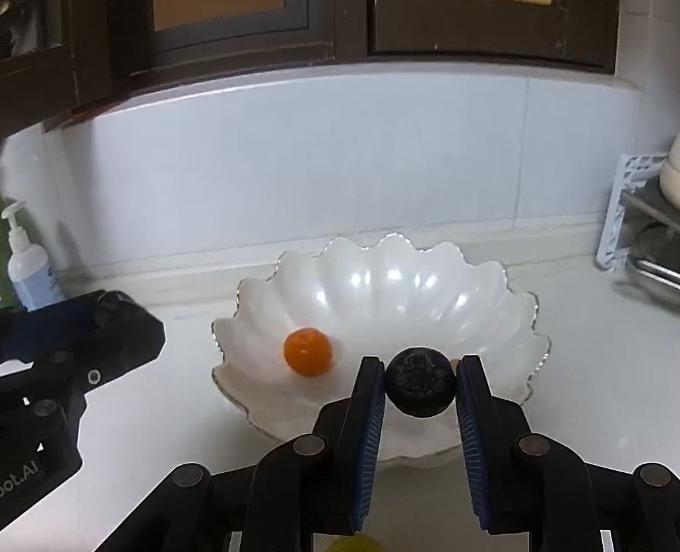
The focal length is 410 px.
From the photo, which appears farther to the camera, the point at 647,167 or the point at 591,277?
the point at 591,277

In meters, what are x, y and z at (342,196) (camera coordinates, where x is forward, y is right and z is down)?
(0.450, 0.002, -0.088)

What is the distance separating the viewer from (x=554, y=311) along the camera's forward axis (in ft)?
1.34

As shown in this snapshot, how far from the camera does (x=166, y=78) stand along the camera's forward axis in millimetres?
464

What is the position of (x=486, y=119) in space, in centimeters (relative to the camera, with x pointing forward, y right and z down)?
(40.6, 15.8, -17.5)

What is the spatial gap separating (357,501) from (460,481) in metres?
0.24

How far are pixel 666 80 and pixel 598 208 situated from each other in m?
0.22

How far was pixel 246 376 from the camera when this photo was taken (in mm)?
327

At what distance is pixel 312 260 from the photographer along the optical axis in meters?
0.43

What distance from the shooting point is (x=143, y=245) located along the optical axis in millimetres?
465

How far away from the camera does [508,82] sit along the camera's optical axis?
381mm

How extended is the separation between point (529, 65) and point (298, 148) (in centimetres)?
30.8

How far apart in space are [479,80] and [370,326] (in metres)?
0.29

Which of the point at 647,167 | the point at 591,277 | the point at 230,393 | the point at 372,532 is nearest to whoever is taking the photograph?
the point at 372,532

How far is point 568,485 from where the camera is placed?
0.06 meters

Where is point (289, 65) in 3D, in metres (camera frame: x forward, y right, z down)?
(0.433, -0.068, -0.244)

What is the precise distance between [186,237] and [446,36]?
0.39 metres

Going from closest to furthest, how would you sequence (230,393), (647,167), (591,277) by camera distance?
(230,393), (647,167), (591,277)

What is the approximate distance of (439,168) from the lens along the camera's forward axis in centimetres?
43.6

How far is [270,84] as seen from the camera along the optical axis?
1.245ft

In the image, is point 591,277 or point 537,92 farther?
point 591,277

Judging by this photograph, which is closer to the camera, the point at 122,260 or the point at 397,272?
the point at 397,272

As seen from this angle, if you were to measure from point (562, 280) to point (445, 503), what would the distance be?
0.33 metres
